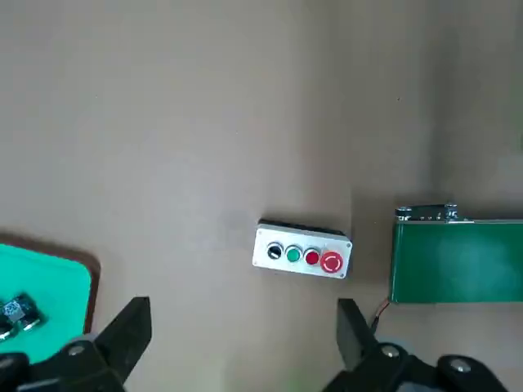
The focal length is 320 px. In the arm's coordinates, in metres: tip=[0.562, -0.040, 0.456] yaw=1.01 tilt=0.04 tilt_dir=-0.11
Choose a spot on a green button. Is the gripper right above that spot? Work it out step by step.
Green button: at (292, 255)
Going straight down, the gripper lands at: (258, 188)
Gap right in the picture ≈ 0.061 m
Gap up in the picture ≈ -0.110 m
Picture right, in the arm's axes = (cos(yaw), sin(yaw)) = (cos(1.01), sin(1.01)) = (0.532, 0.847)
Picture up, in the arm's axes = (-sin(yaw), cos(yaw)) = (-0.847, 0.532)
Move = gap right * picture right + gap up * picture up = 0.061 * (0.532, 0.847) + (-0.110) * (-0.847, 0.532) = (0.126, -0.007) m
Goal = tip + move = (0.562, -0.040) + (0.126, -0.007) = (0.688, -0.047) m
Length of the move = sqrt(0.126^2 + (-0.007)^2) = 0.126 m
Lined up (within 0.02 m)? 0.126 >= 0.02, so no
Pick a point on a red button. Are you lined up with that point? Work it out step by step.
Red button: at (331, 261)
Going straight down, the gripper lands at: (258, 188)
Gap right in the picture ≈ 0.126 m
Gap up in the picture ≈ -0.117 m
Picture right, in the arm's axes = (cos(yaw), sin(yaw)) = (cos(1.01), sin(1.01)) = (0.532, 0.847)
Picture up, in the arm's axes = (-sin(yaw), cos(yaw)) = (-0.847, 0.532)
Move = gap right * picture right + gap up * picture up = 0.126 * (0.532, 0.847) + (-0.117) * (-0.847, 0.532) = (0.166, 0.044) m
Goal = tip + move = (0.562, -0.040) + (0.166, 0.044) = (0.728, 0.004) m
Length of the move = sqrt(0.166^2 + 0.044^2) = 0.172 m
Lined up (within 0.02 m)? 0.172 >= 0.02, so no
